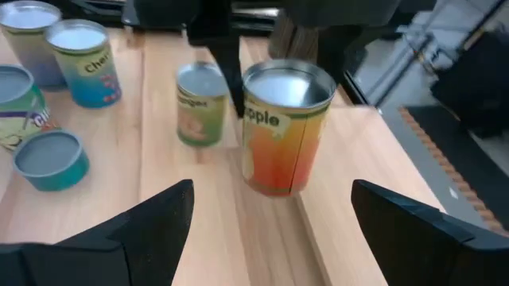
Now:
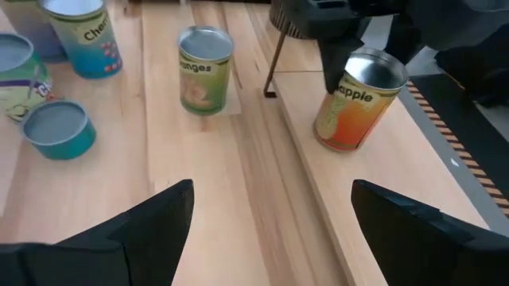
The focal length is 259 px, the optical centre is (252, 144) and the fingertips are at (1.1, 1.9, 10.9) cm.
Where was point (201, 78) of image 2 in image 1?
[197, 112]
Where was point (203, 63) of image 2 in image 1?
[200, 99]
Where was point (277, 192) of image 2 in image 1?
[269, 229]
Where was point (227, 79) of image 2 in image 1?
[223, 114]
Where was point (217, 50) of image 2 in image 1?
[213, 87]
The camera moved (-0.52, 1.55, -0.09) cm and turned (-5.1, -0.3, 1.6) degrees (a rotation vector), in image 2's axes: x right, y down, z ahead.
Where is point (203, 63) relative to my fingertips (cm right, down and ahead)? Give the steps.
Match in image 1: (200, 99)
Lens distortion: small
Without the rotation = (200, 99) rotated by (5.1, 0.3, -1.6) degrees = (199, 76)
Parallax in y = 76 - 63 = 13 px
Pixels from centre = 76 - 144 = -68 px
Depth = (focal length * move down - pixels from centre * move ahead) / parallax = (259 * 1.55 - (-68) * (-0.09)) / 13 = (401.45 - 6.12) / 13 = 395.33 / 13 = 30.4 cm
Right of the camera = (x - centre x) * depth / focal length = (203 - 252) * 30.4 / 259 = -5.8 cm
Down from the camera = (y - centre y) * depth / focal length = (63 - 144) * 30.4 / 259 = -9.5 cm
From the fingertips = (right, down, depth) - fingertips = (-5.8, -9.5, 30.4) - (1.1, 1.9, 10.9) = (-6.9, -11.4, 19.5) cm
Would the fingertips close on that exact spot? no
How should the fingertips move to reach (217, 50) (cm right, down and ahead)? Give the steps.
Match in image 1: (213, 87)
Lens distortion: small
Without the rotation = (213, 87) rotated by (5.1, 0.3, -1.6) degrees = (212, 63)
Parallax in y = 63 - 50 = 13 px
Pixels from centre = 63 - 144 = -81 px
Depth = (focal length * move down - pixels from centre * move ahead) / parallax = (259 * 1.55 - (-81) * (-0.09)) / 13 = (401.45 - 7.29) / 13 = 394.16 / 13 = 30.3 cm
Right of the camera = (x - centre x) * depth / focal length = (217 - 252) * 30.3 / 259 = -4.1 cm
Down from the camera = (y - centre y) * depth / focal length = (50 - 144) * 30.3 / 259 = -11.0 cm
From the fingertips = (right, down, depth) - fingertips = (-4.1, -11.0, 30.3) - (1.1, 1.9, 10.9) = (-5.2, -12.9, 19.4) cm
Would the fingertips close on that exact spot? no
